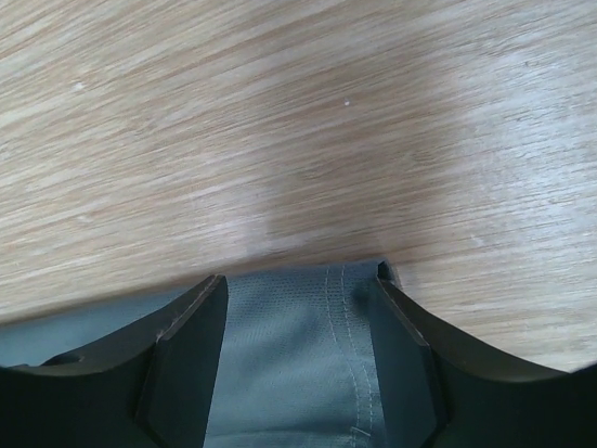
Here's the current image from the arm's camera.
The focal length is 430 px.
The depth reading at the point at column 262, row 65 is 14.4cm.
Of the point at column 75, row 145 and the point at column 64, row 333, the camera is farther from the point at column 64, row 333.
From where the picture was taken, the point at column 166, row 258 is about 18.6cm away.
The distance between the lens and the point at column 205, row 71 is 15.0cm.
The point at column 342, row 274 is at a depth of 16.3cm.
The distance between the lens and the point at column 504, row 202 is 14.1cm.
